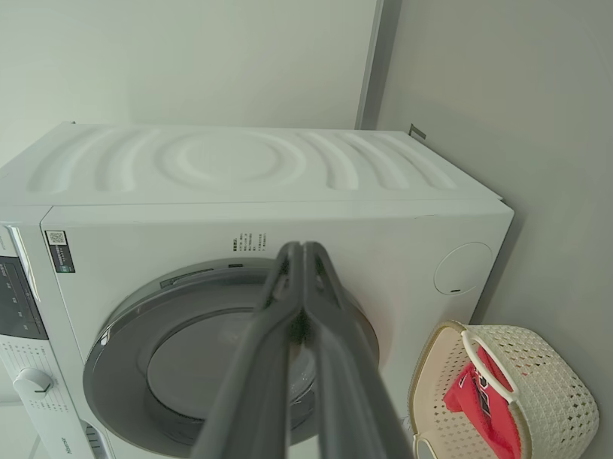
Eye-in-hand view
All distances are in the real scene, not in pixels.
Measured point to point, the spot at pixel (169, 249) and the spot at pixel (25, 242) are 15 centimetres apart.
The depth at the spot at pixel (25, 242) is 39 centimetres.
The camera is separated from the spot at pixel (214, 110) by 101 centimetres.
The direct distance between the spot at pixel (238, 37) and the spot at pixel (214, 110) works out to 19 centimetres.
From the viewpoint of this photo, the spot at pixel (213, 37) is 94 centimetres away.
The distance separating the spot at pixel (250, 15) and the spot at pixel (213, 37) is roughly 11 centimetres.
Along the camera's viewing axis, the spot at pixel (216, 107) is 101 centimetres out.
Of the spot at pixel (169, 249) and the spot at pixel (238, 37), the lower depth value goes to the spot at pixel (169, 249).
